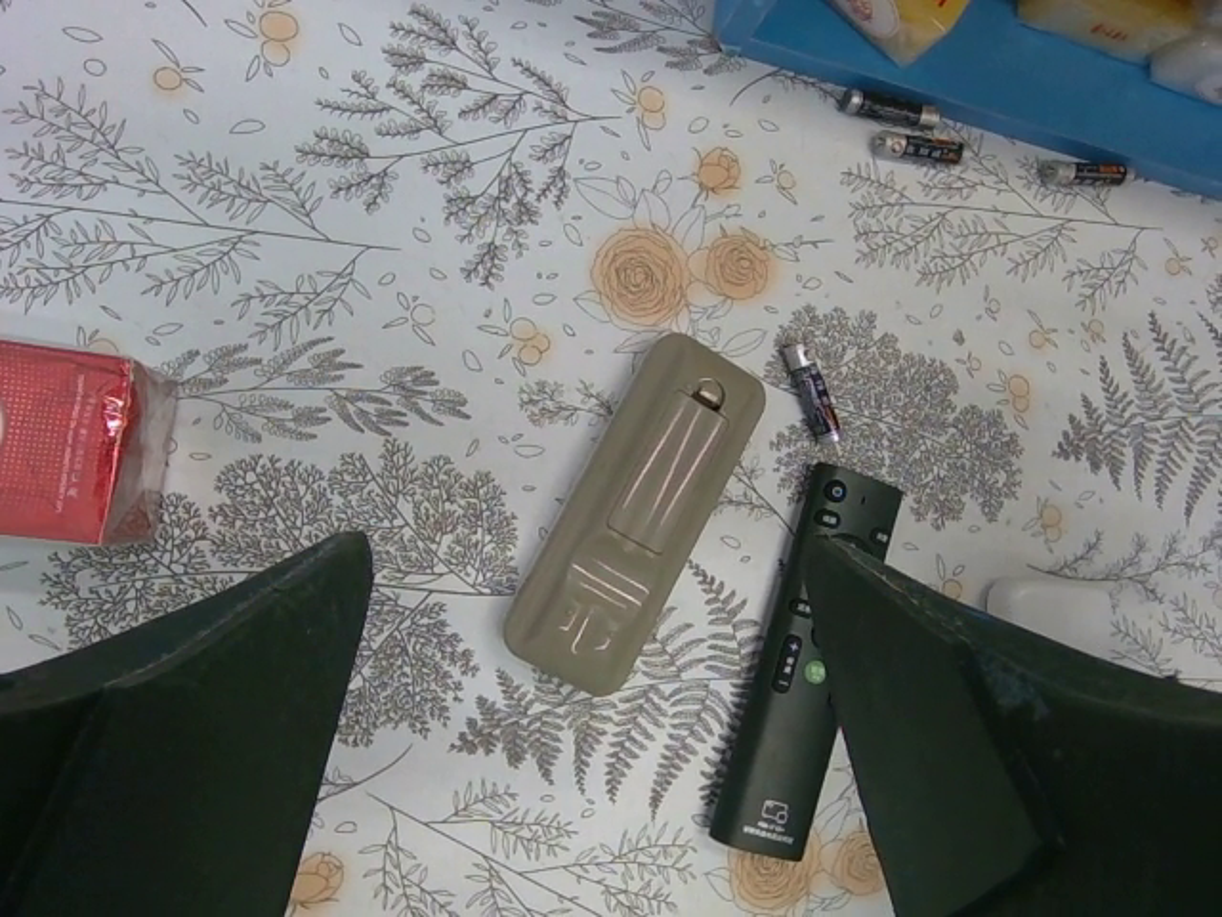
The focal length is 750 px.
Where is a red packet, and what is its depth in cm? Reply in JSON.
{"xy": [86, 419], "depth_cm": 21.1}
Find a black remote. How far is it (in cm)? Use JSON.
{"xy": [766, 807], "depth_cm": 28.1}
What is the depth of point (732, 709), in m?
0.295
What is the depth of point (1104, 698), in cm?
7.6
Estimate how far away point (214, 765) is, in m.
0.091
